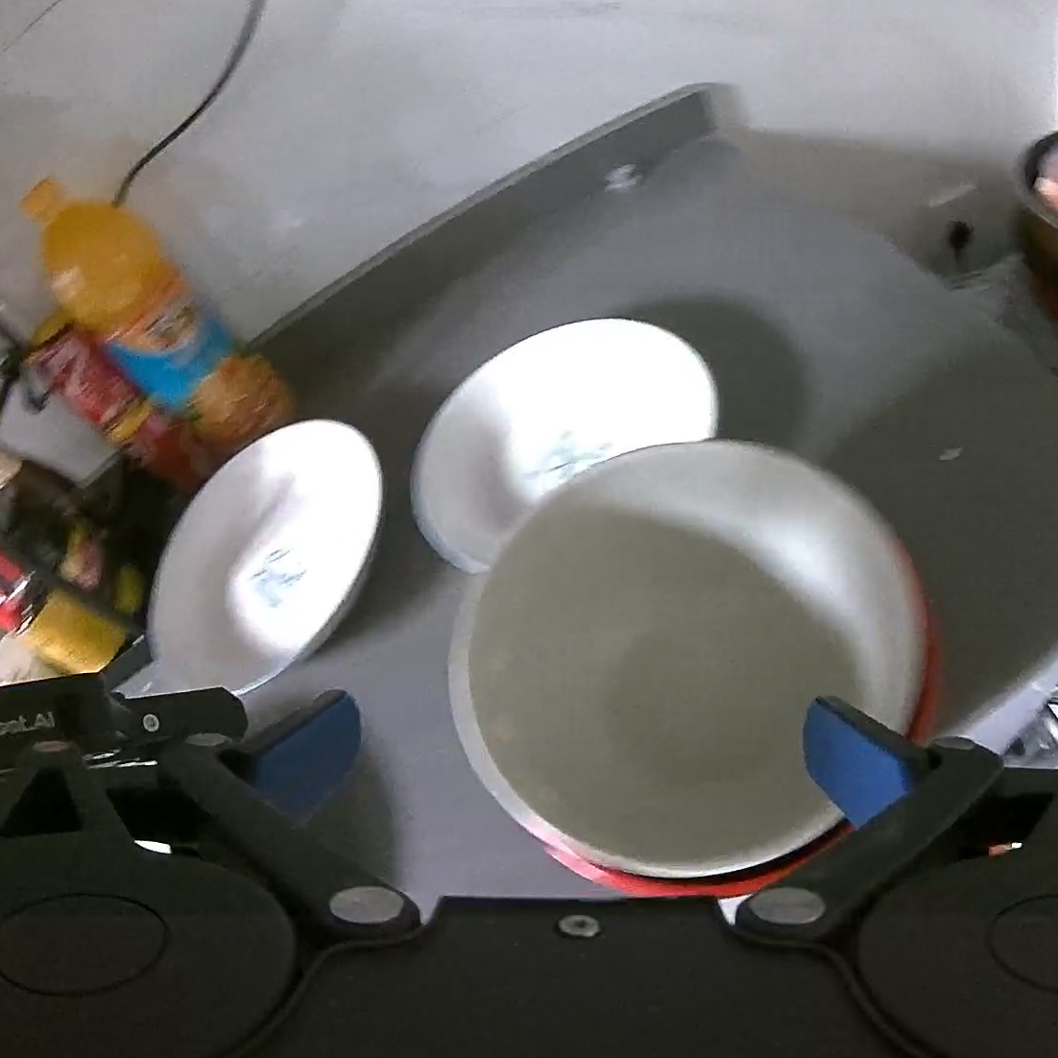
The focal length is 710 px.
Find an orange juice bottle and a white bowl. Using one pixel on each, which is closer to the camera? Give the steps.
Orange juice bottle: pixel (113, 276), depth ≈ 37.7 cm
White bowl: pixel (583, 394), depth ≈ 43.0 cm
Comparison: 37.7 < 43.0
Closer: orange juice bottle
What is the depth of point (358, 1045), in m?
0.039
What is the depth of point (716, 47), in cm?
50.9
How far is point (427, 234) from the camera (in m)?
0.532
